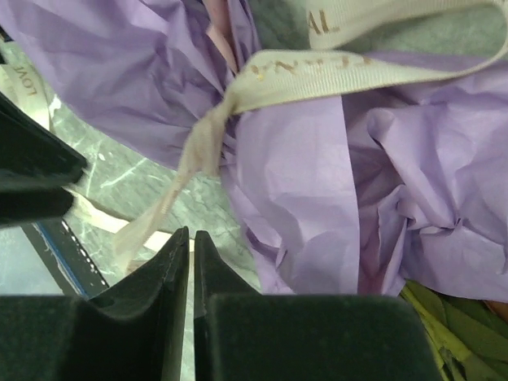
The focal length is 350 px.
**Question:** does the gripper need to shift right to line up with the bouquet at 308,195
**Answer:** yep

